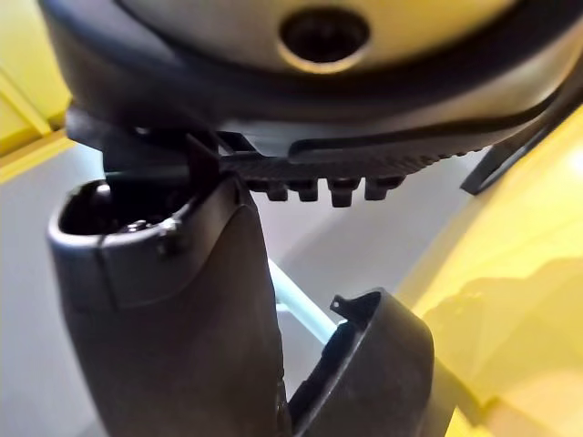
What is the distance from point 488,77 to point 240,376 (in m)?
0.075

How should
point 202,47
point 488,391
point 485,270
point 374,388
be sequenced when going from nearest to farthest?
point 202,47 < point 374,388 < point 488,391 < point 485,270

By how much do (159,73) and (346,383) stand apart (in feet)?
0.295

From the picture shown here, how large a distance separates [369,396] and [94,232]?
84 mm

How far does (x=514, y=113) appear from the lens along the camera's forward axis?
0.173 ft

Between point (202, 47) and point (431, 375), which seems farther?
point (431, 375)

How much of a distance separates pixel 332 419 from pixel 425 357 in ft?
0.127

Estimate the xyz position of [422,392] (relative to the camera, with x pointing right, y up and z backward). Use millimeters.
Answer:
(40, -54, -87)

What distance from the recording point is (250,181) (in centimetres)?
8.8

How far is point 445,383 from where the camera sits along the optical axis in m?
0.127

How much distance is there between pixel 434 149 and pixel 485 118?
1.0 cm

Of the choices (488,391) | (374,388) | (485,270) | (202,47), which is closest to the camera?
(202,47)

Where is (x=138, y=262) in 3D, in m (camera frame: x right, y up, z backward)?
(-0.025, -0.006, -0.044)

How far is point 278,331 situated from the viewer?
74 mm

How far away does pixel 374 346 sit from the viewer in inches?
3.56

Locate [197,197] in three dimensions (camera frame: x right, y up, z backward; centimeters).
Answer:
(-2.0, 0.5, -5.4)

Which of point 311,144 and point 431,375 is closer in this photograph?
point 311,144

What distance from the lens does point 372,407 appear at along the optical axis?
3.20 inches

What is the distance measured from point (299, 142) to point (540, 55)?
4.4cm

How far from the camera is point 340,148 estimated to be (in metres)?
0.061

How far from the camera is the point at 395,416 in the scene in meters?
0.082

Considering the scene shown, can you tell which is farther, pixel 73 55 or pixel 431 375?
pixel 431 375

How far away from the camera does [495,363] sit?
12.5 cm
